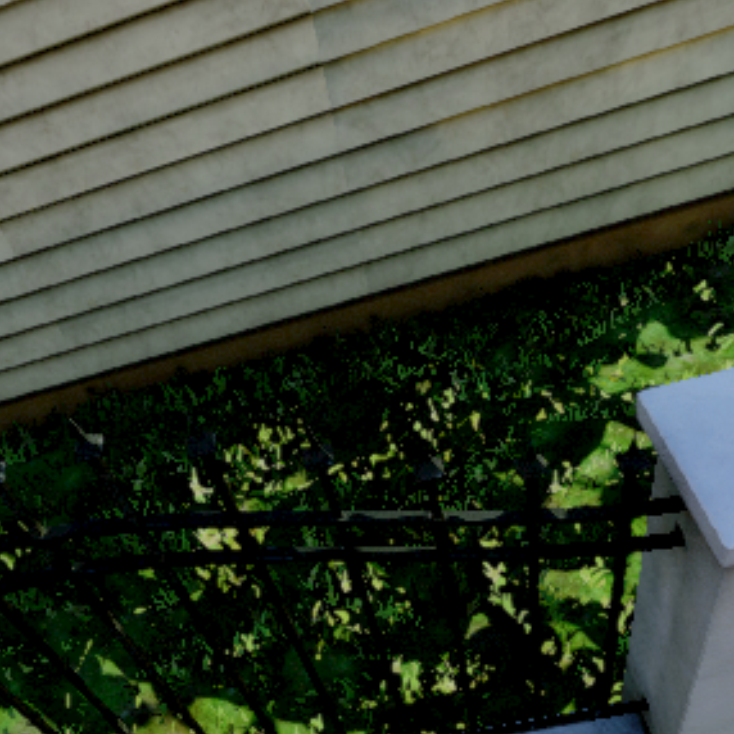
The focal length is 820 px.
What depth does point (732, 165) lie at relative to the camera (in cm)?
555

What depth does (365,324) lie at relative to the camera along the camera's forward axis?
5.78 m

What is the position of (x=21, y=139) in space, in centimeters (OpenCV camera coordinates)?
(-188, -121, 445)

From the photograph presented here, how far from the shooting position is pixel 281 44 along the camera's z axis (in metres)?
4.48

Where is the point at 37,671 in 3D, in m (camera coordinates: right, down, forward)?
(-1.88, 1.73, 4.25)

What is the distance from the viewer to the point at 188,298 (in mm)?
5317

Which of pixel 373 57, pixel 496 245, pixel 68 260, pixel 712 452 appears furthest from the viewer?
pixel 496 245

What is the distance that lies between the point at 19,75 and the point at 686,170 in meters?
3.84

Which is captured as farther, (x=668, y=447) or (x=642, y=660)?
(x=642, y=660)

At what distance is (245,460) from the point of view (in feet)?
17.0

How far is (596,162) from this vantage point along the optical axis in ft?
17.5

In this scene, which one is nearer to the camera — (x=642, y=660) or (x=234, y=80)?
(x=642, y=660)

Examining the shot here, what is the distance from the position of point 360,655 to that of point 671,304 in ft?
9.73

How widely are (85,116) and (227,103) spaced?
75cm

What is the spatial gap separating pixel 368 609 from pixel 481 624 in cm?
231

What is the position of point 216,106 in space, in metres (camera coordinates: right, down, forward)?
(-0.84, -1.35, 4.60)

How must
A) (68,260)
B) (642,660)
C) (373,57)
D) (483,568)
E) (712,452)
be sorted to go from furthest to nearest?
(68,260) → (373,57) → (483,568) → (642,660) → (712,452)

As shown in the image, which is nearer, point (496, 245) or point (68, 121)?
point (68, 121)

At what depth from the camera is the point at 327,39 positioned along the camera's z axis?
4515 mm

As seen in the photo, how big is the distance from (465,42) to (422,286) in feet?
4.89

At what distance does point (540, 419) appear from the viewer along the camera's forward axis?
16.5ft

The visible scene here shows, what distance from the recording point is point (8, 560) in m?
4.82

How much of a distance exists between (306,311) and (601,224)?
1.88m
